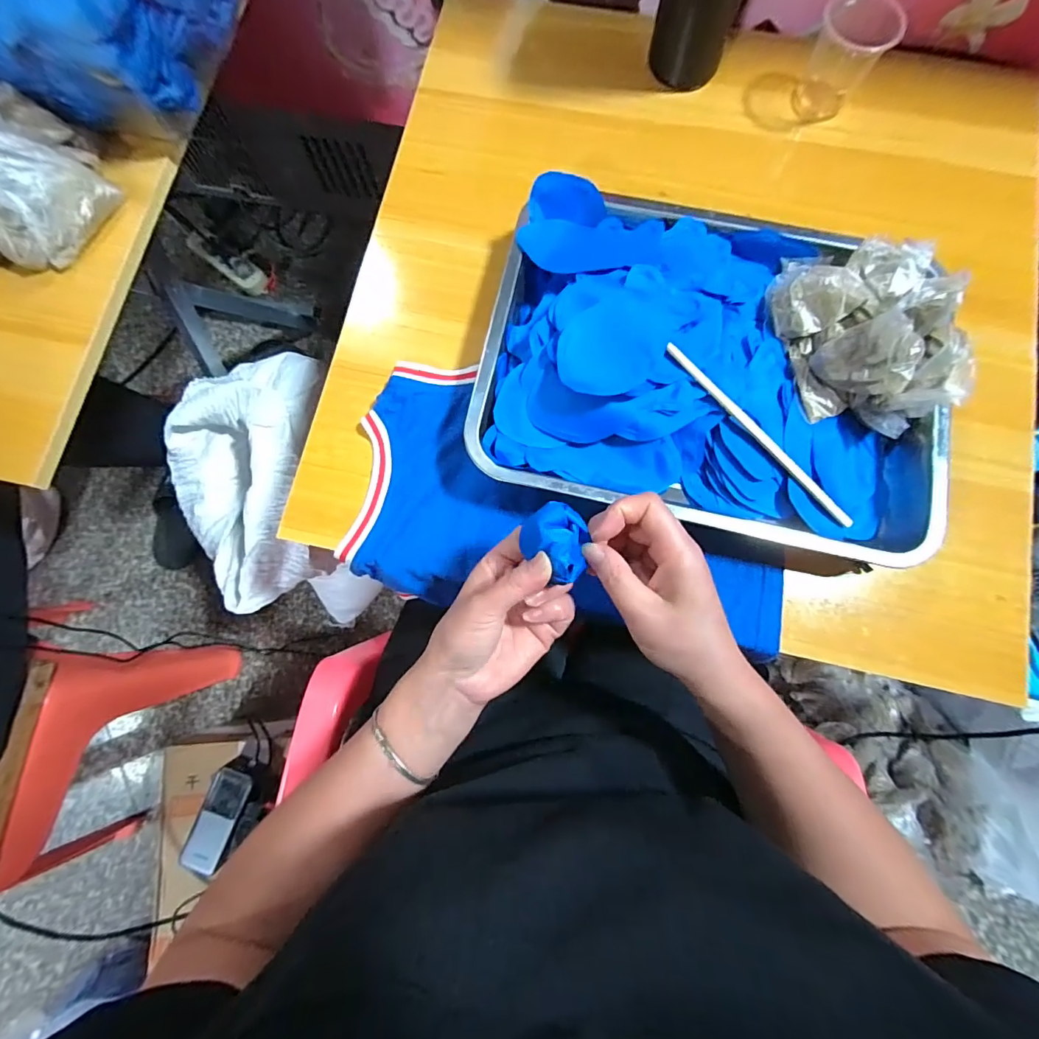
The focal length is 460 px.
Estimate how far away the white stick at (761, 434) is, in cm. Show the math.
Edges: (667, 343), (849, 527)
Actual span ≈ 19.2 cm
Span in the image = sqrt((849 - 667)^2 + (527 - 343)^2) = 259 px
Distance = focal length * actual span / span in the image = 460 * 19.2 / 259 = 34.1 cm
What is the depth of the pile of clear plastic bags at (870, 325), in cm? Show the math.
Edges: (776, 334), (966, 336)
Actual span ≈ 14.2 cm
Span in the image = sqrt((966 - 776)^2 + (336 - 334)^2) = 190 px
Distance = focal length * actual span / span in the image = 460 * 14.2 / 190 = 34.4 cm
